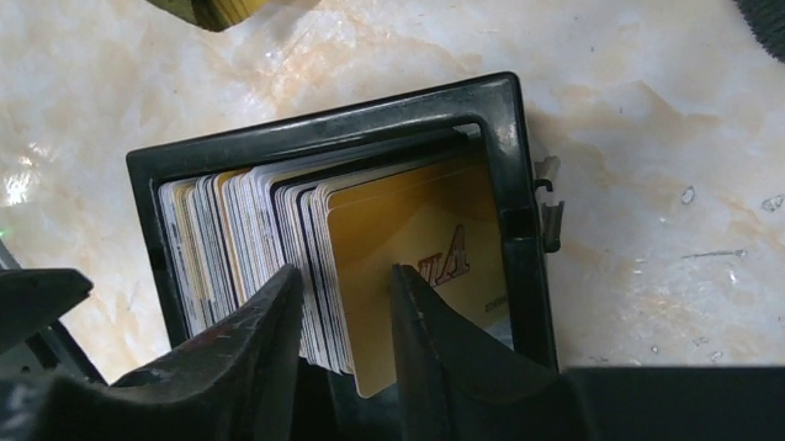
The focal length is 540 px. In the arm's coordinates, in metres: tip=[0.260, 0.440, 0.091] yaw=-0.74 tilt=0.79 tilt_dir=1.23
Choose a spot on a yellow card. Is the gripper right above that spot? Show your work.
Yellow card: at (414, 218)
Spot straight below the gripper: (348, 273)
Offset right in the picture: about 0.016 m
Offset up in the picture: about 0.016 m
Picture right, in the arm's axes = (cos(yaw), sin(yaw)) = (cos(-0.74), sin(-0.74)) = (0.738, -0.674)
Picture up, in the arm's axes = (-sin(yaw), cos(yaw)) = (0.674, 0.738)
Move = offset right * picture right + offset up * picture up = 0.016 * (0.738, -0.674) + 0.016 * (0.674, 0.738) = (0.023, 0.001) m
Goal = tip + move = (0.260, 0.440) + (0.023, 0.001) = (0.283, 0.441) m
Distance to move = sqrt(0.023^2 + 0.001^2) = 0.023 m
Lined up (within 0.02 m)? 0.023 >= 0.02, so no
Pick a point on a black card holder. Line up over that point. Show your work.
Black card holder: at (479, 101)
Spot straight below the gripper: (348, 273)
Offset right in the picture: about 0.035 m
Offset up in the picture: about 0.047 m
Picture right, in the arm's axes = (cos(yaw), sin(yaw)) = (cos(-0.74), sin(-0.74)) = (0.738, -0.674)
Picture up, in the arm's axes = (-sin(yaw), cos(yaw)) = (0.674, 0.738)
Move = offset right * picture right + offset up * picture up = 0.035 * (0.738, -0.674) + 0.047 * (0.674, 0.738) = (0.058, 0.011) m
Goal = tip + move = (0.260, 0.440) + (0.058, 0.011) = (0.318, 0.451) m
Distance to move = sqrt(0.058^2 + 0.011^2) = 0.059 m
Lined up already (within 0.02 m)? 0.059 >= 0.02, so no
